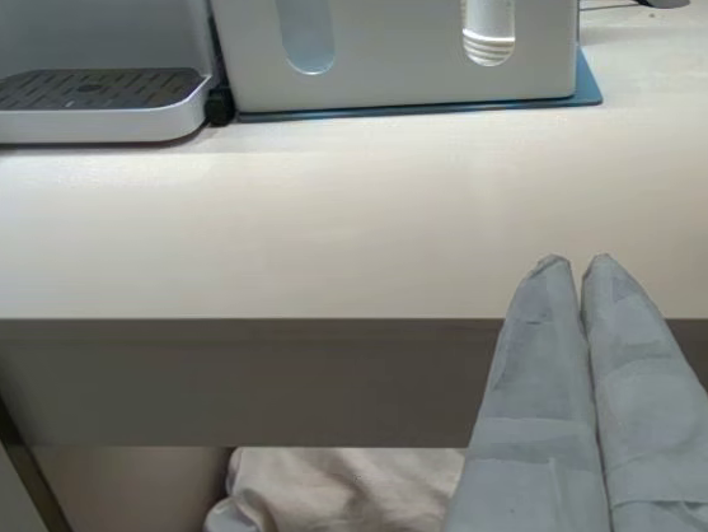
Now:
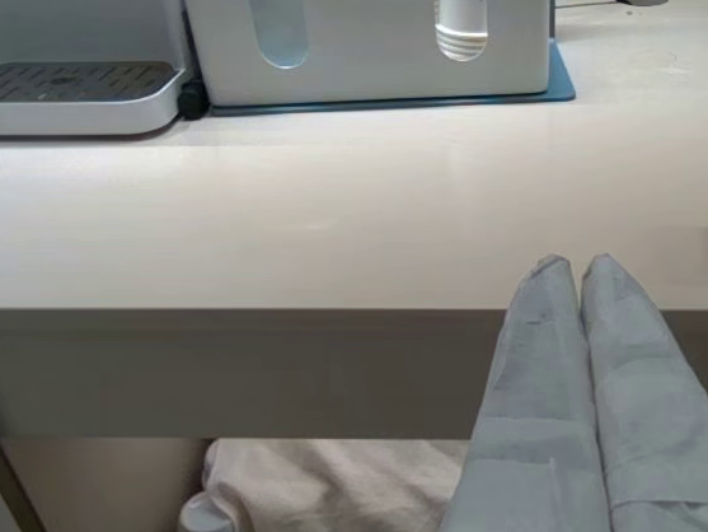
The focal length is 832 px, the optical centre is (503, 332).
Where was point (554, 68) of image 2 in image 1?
[581, 72]
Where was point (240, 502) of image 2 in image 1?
[266, 508]
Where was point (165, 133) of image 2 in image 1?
[192, 140]
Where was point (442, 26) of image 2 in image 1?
[469, 31]
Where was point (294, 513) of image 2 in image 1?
[319, 519]
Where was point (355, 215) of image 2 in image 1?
[387, 223]
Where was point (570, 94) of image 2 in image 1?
[596, 99]
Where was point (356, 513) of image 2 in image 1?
[381, 519]
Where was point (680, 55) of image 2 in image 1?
[706, 58]
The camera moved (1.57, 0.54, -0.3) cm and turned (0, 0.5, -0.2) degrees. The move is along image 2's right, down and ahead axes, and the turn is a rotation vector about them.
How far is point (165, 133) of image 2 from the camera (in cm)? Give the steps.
In image 1: (192, 140)
Lens distortion: small
With the camera's turn undone = (192, 140) rotated by (0, -0.5, 0.2) degrees = (184, 138)
Shift in x = 184 − 165 = 19 px
Pixels from centre = 184 − 503 = -319 px
Depth = (focal length × move right − pixels from centre × move ahead) / shift = (832 × 1.57 − (-319) × (-0.3)) / 19 = (1306.24 − 95.7) / 19 = 1210.54 / 19 = 63.7 cm
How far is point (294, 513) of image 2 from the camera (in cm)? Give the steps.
In image 1: (319, 519)
Lens distortion: small
With the camera's turn undone = (319, 519) rotated by (0, -0.5, 0.2) degrees = (311, 519)
Shift in x = 311 − 294 = 17 px
Pixels from centre = 311 − 503 = -192 px
Depth = (focal length × move right − pixels from centre × move ahead) / shift = (832 × 1.57 − (-192) × (-0.3)) / 17 = (1306.24 − 57.6) / 17 = 1248.64 / 17 = 73.4 cm
